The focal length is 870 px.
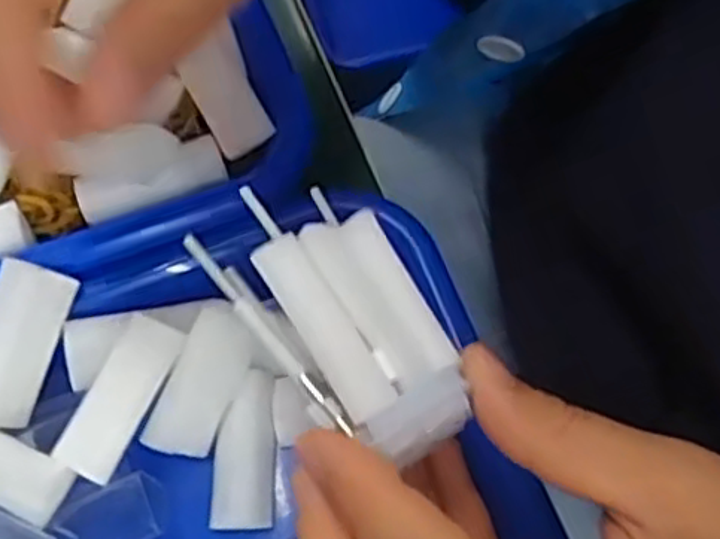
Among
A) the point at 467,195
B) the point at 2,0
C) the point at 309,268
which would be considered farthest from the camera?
the point at 467,195

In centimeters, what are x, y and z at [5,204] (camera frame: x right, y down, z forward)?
(-10.7, -2.0, 26.8)

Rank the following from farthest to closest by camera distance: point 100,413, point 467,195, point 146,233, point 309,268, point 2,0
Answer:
point 467,195 → point 146,233 → point 100,413 → point 309,268 → point 2,0

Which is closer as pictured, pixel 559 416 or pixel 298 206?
pixel 559 416

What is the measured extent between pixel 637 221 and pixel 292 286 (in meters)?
0.17

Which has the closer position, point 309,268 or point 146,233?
point 309,268

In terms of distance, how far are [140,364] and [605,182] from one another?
0.18m

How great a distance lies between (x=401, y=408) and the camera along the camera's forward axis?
0.19 metres

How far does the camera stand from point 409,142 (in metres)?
0.46

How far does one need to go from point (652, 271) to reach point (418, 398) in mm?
160

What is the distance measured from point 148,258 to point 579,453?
0.460ft

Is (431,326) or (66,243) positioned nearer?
(431,326)

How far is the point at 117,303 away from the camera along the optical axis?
10.25 inches

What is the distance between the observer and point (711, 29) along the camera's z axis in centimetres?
27.1

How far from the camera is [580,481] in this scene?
0.626 ft

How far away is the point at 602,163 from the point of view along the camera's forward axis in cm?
32.1

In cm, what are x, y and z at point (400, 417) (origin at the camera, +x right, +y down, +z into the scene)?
(0.9, 3.2, 18.5)

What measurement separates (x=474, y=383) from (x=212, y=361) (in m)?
0.09

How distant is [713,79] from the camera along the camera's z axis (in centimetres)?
27.4

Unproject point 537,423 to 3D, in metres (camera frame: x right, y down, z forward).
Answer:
(0.040, 0.035, 0.195)

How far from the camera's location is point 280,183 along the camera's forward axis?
272 mm

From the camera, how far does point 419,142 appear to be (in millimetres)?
454

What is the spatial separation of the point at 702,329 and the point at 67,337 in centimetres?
20.6
